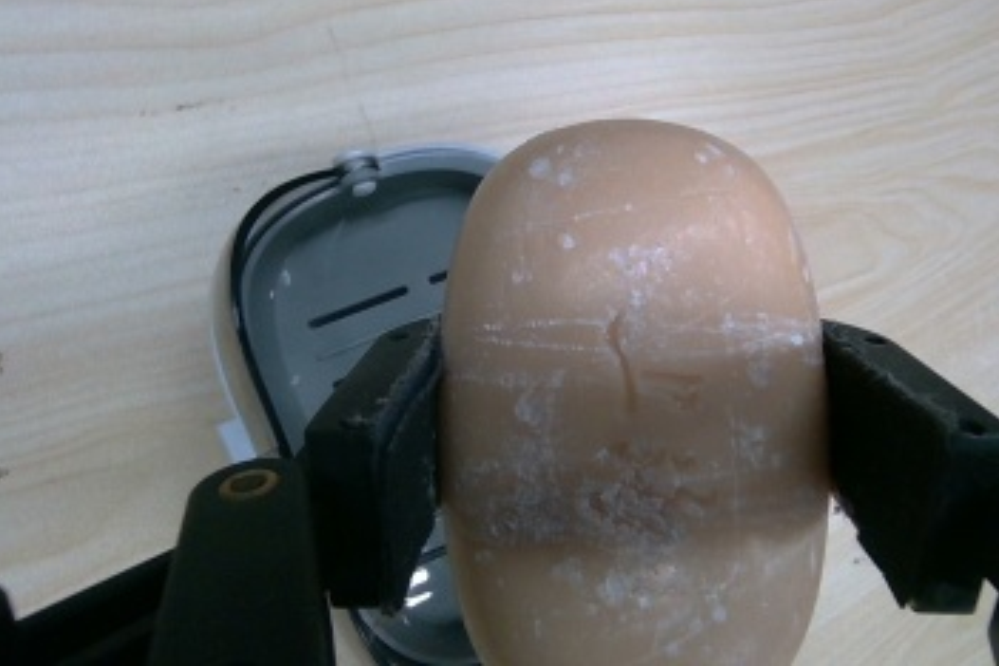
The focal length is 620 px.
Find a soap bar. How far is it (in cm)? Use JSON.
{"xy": [636, 488], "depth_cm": 8.1}
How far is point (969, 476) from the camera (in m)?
0.068
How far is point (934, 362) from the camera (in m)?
0.281
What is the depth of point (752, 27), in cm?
25.9
